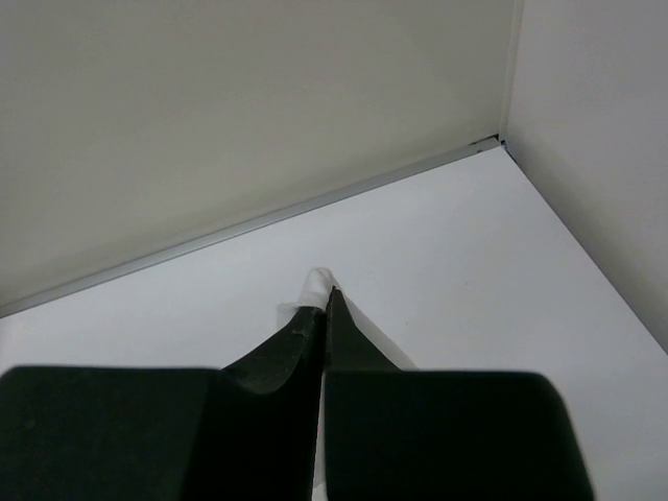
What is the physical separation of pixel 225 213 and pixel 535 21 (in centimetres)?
50.9

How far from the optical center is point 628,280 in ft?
1.611

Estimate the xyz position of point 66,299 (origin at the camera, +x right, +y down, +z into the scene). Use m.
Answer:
(-0.450, 0.084, 0.658)

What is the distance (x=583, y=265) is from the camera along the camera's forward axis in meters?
0.509

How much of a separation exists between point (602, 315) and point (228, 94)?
1.701ft

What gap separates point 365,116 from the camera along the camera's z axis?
58.6cm

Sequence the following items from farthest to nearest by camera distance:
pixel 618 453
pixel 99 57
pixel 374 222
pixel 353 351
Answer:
1. pixel 374 222
2. pixel 99 57
3. pixel 618 453
4. pixel 353 351

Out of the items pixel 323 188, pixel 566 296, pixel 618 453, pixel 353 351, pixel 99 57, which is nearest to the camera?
pixel 353 351

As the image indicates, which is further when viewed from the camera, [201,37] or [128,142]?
[128,142]

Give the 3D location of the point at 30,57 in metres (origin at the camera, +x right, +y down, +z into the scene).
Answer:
(-0.323, -0.196, 0.419)

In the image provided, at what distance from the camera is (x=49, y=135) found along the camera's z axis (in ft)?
1.593

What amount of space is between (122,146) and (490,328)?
1.679ft

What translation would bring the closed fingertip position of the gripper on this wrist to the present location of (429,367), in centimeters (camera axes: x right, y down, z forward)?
(10.6, 12.1, 32.6)

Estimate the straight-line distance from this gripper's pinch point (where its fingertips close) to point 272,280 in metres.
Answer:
0.457

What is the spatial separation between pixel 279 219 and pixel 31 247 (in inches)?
14.69

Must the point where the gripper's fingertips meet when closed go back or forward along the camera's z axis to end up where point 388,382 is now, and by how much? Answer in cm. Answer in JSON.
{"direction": "back", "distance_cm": 11.6}

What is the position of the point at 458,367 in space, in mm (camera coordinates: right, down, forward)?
(132, 138, 468)

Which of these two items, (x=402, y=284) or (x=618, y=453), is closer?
(x=618, y=453)

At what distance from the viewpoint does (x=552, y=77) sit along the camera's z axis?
0.506 meters

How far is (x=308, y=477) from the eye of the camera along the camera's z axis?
0.247ft

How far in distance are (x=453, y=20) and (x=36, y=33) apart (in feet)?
1.508

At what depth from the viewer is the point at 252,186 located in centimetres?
63.1

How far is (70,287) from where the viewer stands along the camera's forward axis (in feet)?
2.202

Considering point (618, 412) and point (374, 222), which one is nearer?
point (618, 412)

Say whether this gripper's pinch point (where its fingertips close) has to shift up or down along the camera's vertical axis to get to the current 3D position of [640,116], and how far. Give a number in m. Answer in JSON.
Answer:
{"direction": "up", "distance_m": 0.147}

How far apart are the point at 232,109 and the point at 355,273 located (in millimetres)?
271

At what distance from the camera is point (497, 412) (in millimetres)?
32
